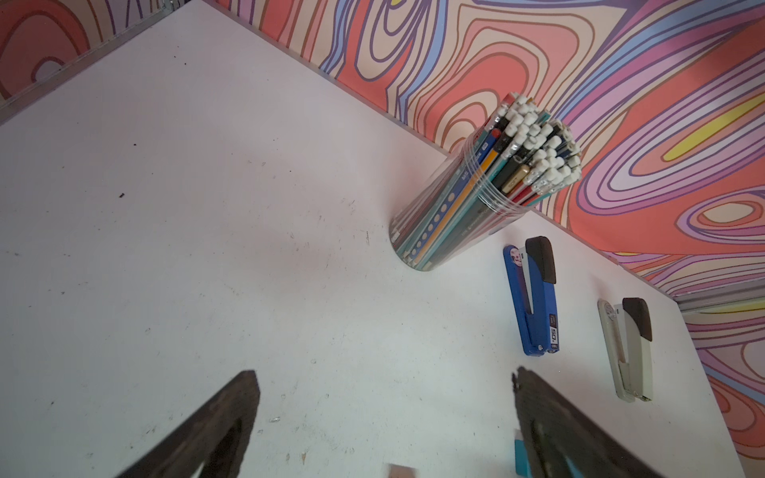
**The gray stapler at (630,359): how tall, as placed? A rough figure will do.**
Approximately 5 centimetres

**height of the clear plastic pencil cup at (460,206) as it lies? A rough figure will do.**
Approximately 14 centimetres

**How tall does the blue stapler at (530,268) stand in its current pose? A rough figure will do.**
Approximately 6 centimetres

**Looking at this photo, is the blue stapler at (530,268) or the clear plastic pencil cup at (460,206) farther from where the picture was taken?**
The blue stapler

